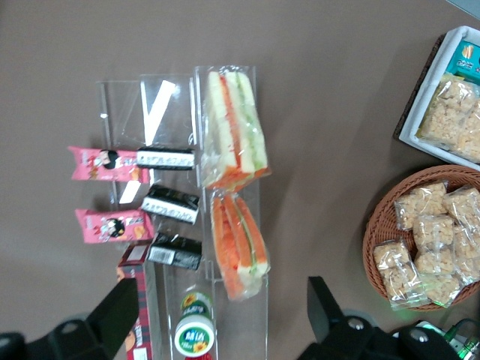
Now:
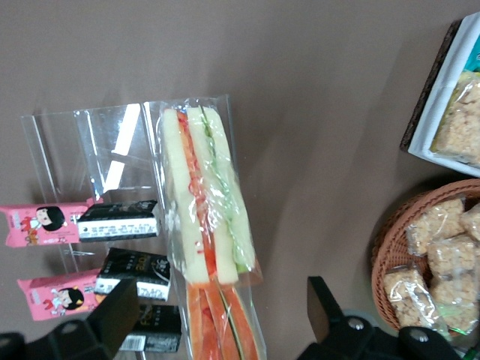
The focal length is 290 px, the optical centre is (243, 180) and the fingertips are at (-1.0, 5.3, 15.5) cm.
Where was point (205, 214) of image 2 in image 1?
[236, 132]
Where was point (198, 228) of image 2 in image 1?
[231, 138]
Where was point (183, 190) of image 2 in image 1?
[221, 117]
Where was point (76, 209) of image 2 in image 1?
[128, 154]
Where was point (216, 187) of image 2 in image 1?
[244, 118]
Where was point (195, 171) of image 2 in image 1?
[230, 109]
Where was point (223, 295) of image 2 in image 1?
[239, 211]
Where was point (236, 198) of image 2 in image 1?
[257, 126]
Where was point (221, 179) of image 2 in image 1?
[248, 115]
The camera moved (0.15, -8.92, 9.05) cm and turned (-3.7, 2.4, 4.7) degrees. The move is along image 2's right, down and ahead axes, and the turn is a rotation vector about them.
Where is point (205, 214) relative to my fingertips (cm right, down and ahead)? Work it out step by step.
Same point in image 1: (236, 132)
Lens distortion: small
With the camera's turn undone = (236, 132) rotated by (3.7, -2.4, -4.7) degrees = (219, 114)
Parallax in y = 114 - 214 = -100 px
Pixels from centre = 114 - 180 = -66 px
Depth = (focal length * move down - pixels from centre * move ahead) / parallax = (290 * (-8.92) - (-66) * 9.05) / (-100) = (-2586.8 - (-597.3)) / (-100) = -1989.5 / (-100) = 19.9 cm
Right of the camera = (x - centre x) * depth / focal length = (205 - 243) * 19.9 / 290 = -2.6 cm
Down from the camera = (y - centre y) * depth / focal length = (214 - 180) * 19.9 / 290 = 2.3 cm
From the fingertips = (right, down, depth) - fingertips = (-2.6, 2.3, 19.9) - (-1.0, 5.3, 15.5) = (-1.6, -3.0, 4.4) cm
Between the fingers? no
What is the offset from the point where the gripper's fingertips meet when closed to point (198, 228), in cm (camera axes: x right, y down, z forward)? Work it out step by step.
Same point in image 1: (231, 138)
Lens distortion: small
With the camera's turn undone = (231, 138) rotated by (3.7, -2.4, -4.7) degrees = (214, 120)
Parallax in y = 120 - 228 = -108 px
Pixels from centre = 120 - 180 = -60 px
Depth = (focal length * move down - pixels from centre * move ahead) / parallax = (290 * (-8.92) - (-60) * 9.05) / (-108) = (-2586.8 - (-543)) / (-108) = -2043.8 / (-108) = 18.9 cm
Right of the camera = (x - centre x) * depth / focal length = (198 - 243) * 18.9 / 290 = -2.9 cm
Down from the camera = (y - centre y) * depth / focal length = (228 - 180) * 18.9 / 290 = 3.1 cm
From the fingertips = (right, down, depth) - fingertips = (-2.9, 3.1, 18.9) - (-1.0, 5.3, 15.5) = (-1.9, -2.2, 3.4) cm
Between the fingers? no
